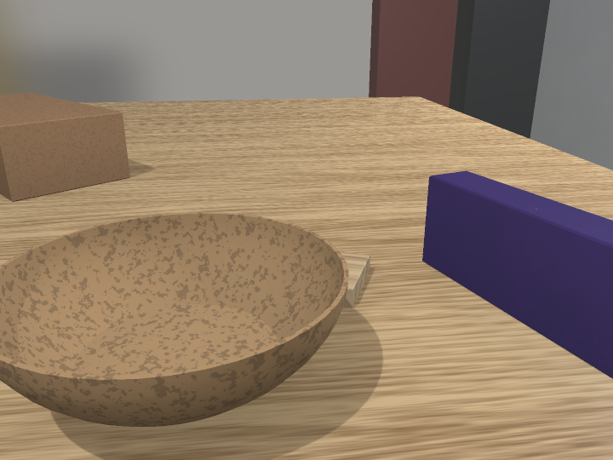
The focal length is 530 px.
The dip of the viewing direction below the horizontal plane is 21°.
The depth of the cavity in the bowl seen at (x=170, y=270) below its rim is 3.1 centimeters.
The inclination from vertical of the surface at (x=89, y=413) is 30°.
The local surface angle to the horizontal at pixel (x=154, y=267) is 49°.
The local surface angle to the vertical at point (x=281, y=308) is 49°.
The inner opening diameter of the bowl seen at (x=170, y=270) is 11.2 centimeters.
